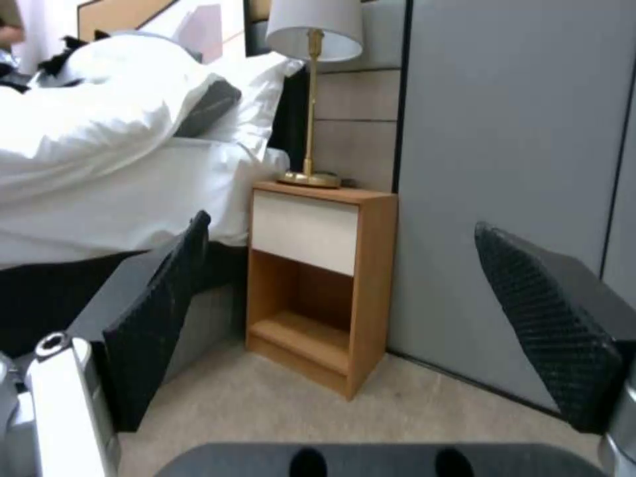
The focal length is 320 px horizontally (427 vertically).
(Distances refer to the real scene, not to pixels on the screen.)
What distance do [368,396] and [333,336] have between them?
0.672 feet

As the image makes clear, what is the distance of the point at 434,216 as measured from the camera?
1018 mm

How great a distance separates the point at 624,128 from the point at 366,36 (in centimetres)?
72.0

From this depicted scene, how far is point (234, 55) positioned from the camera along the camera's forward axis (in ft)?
4.214

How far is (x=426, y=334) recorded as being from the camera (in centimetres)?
106.1

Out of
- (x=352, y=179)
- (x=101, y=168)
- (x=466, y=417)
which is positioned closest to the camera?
(x=101, y=168)

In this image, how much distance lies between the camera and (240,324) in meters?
1.170

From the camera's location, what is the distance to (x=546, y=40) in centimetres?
83.2

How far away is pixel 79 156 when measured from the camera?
594 mm

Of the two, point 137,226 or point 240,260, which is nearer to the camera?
point 137,226

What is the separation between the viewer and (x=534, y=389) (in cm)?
90.6

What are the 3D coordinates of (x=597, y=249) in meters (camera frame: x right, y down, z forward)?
(0.714, 0.022, 0.807)

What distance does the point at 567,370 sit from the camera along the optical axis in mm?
83

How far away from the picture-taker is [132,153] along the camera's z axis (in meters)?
0.687

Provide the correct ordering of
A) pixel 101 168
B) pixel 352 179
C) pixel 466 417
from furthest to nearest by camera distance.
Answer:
pixel 352 179 → pixel 466 417 → pixel 101 168

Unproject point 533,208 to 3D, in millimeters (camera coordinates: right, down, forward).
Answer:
(593, -61, 874)

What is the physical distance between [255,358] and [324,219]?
1.367 feet

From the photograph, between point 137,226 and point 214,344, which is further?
point 214,344

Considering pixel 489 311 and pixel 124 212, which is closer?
pixel 124 212

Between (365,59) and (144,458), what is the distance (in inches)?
40.61

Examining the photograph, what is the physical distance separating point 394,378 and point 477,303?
30.6 cm

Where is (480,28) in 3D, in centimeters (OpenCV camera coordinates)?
(46.6, -44.6, 90.9)

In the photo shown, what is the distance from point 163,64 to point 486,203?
92.3cm
